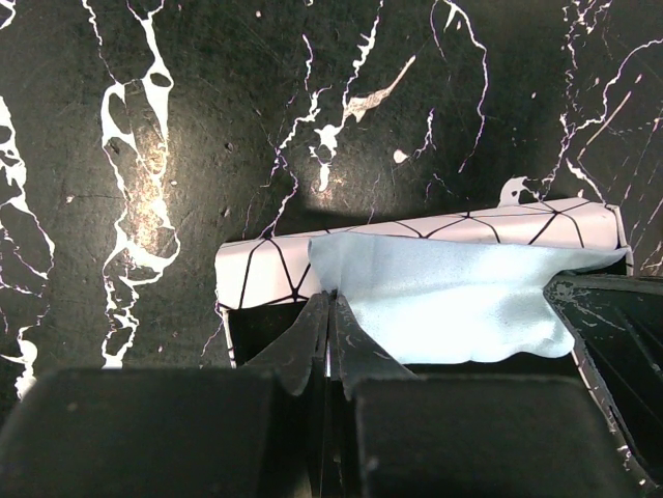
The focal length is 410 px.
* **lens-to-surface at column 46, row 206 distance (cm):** 15
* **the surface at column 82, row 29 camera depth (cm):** 14
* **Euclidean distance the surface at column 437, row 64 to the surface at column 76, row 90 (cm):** 14
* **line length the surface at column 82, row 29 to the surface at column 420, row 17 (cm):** 12
